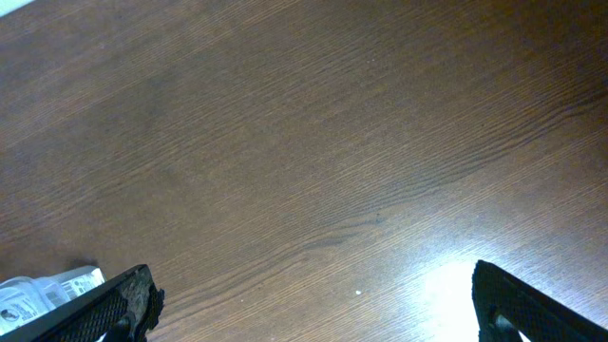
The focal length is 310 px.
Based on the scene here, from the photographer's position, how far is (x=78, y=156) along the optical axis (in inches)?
14.12

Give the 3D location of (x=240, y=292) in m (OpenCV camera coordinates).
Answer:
(-0.068, 0.139, 0.348)

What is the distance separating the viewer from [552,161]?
0.356 m

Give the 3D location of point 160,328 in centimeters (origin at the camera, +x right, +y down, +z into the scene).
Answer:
(-16.0, 17.9, 34.6)

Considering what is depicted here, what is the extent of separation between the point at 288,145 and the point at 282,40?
0.127 metres

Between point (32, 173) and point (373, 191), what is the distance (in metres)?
0.399

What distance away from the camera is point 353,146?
0.358m

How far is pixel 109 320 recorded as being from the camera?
69mm

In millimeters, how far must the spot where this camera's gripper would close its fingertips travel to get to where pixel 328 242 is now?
263

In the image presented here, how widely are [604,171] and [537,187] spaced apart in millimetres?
81

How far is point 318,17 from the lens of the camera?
0.368m

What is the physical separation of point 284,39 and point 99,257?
33.3 cm

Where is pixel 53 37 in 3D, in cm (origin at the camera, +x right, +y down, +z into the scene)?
(-29.8, -15.9, 36.8)

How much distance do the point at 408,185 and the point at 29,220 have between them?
44.0 centimetres

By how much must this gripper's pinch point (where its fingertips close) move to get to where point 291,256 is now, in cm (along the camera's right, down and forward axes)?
(-1.1, 6.4, 25.6)

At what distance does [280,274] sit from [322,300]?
0.183ft

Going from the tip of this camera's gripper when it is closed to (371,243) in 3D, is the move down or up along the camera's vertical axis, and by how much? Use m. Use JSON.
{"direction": "down", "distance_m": 0.049}

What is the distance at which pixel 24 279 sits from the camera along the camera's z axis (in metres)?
0.256

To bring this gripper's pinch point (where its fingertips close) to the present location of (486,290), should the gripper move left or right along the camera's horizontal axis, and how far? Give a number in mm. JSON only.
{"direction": "right", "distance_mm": 50}

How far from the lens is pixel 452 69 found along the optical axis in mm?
363

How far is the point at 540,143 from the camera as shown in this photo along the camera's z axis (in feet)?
1.172

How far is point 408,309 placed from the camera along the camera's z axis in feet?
1.138
